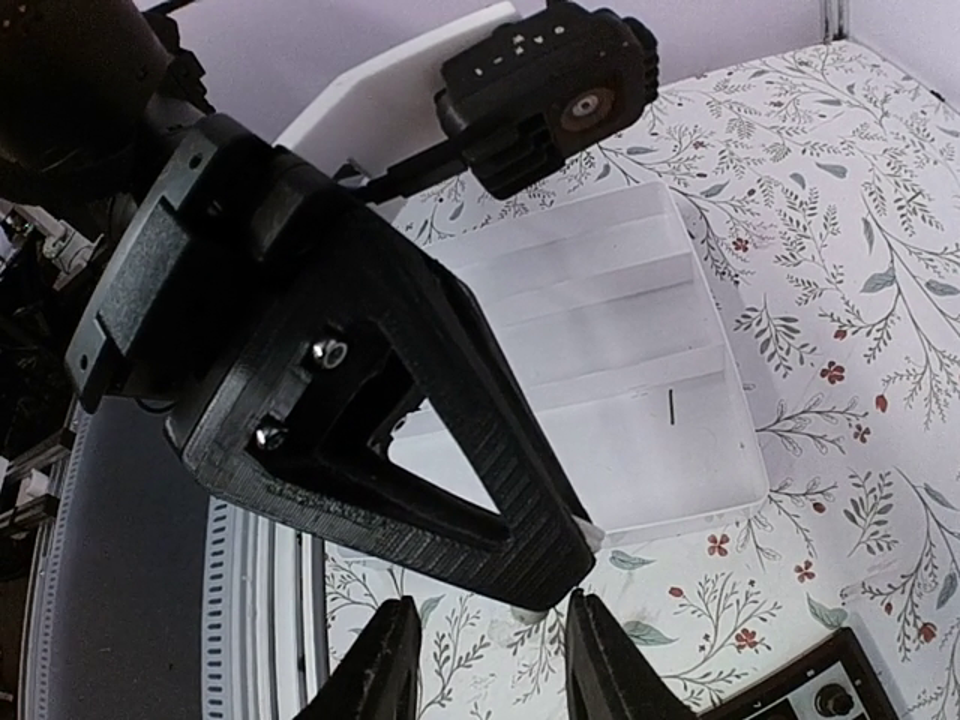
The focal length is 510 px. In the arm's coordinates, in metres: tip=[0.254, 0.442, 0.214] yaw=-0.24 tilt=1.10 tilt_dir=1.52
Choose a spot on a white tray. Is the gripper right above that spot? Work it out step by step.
White tray: pixel (591, 291)
Spot straight below the gripper: (618, 647)
Gap right in the picture ≈ 0.016 m (as if seen from straight overhead; perspective puts the point's pixel left of the landing spot)
Gap up in the picture ≈ 0.243 m
Picture right, in the arm's axes = (cos(yaw), sin(yaw)) = (cos(-0.24), sin(-0.24)) = (0.971, -0.238)
Picture up, in the arm's axes = (-sin(yaw), cos(yaw)) = (0.238, 0.971)
Move = gap right * picture right + gap up * picture up = 0.016 * (0.971, -0.238) + 0.243 * (0.238, 0.971) = (0.073, 0.232) m
Goal = tip + move = (0.254, 0.442) + (0.073, 0.232) = (0.327, 0.674) m
Length of the move = sqrt(0.073^2 + 0.232^2) = 0.243 m
Lined up (within 0.02 m)? 0.243 >= 0.02, so no
